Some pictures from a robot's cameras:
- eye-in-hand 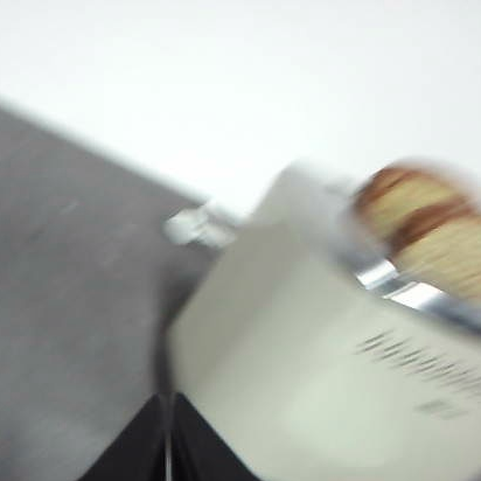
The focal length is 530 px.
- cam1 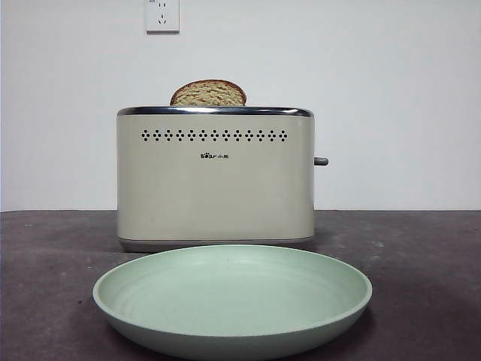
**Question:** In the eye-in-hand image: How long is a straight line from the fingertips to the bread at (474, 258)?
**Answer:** 28.3 cm

